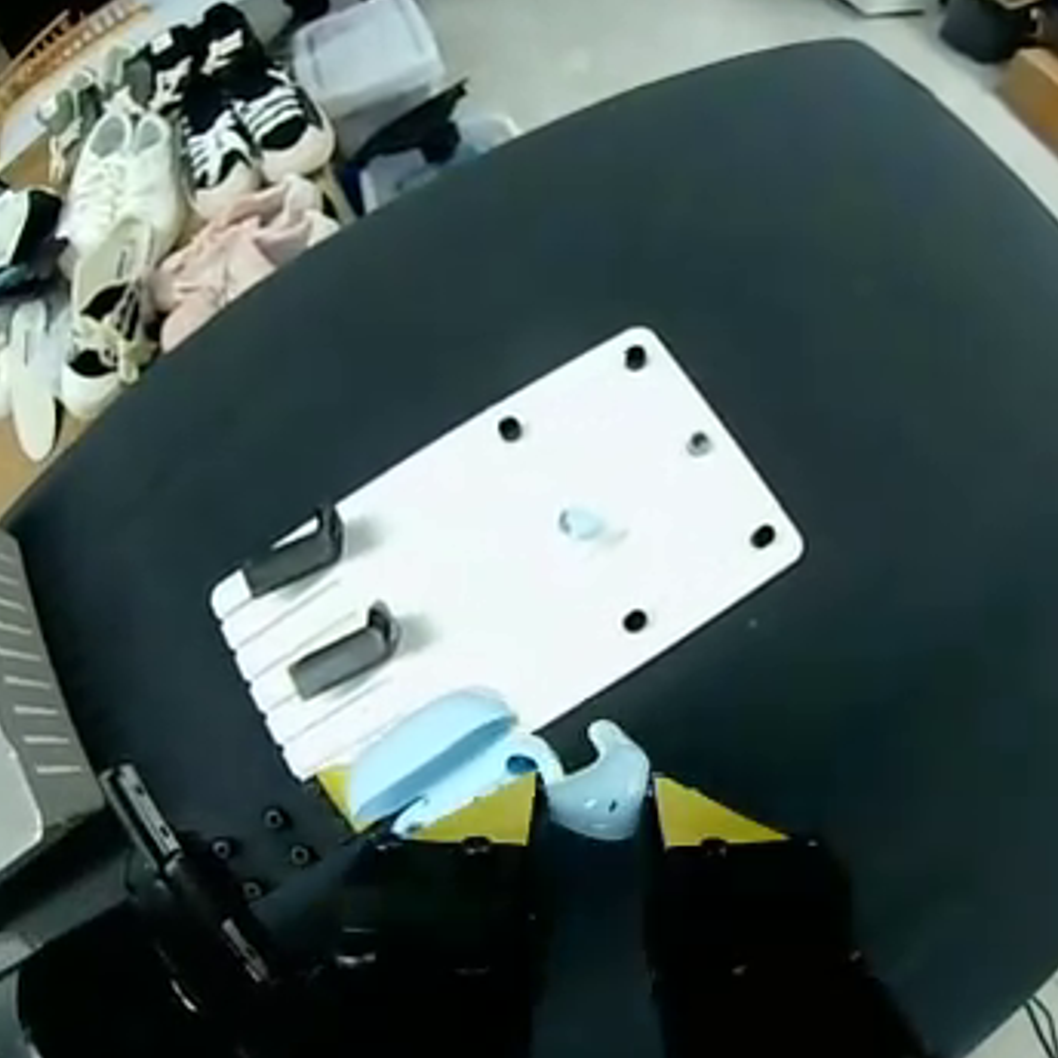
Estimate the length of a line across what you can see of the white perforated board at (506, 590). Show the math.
Actual size ≈ 15.9 cm
Endpoints: (418, 452), (578, 704)
Size in pixels = sqrt((578 - 418)^2 + (704 - 452)^2) = 299 px
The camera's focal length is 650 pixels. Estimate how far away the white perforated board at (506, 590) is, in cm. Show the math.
Distance = focal length * actual size / size in pixels = 650 * 15.9 / 299 = 34.6 cm
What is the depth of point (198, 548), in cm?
34.2
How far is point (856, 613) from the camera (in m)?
0.335
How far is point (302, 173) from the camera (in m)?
0.664
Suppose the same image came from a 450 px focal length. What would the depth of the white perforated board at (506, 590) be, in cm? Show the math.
Distance = focal length * actual size / size in pixels = 450 * 15.9 / 299 = 23.9 cm
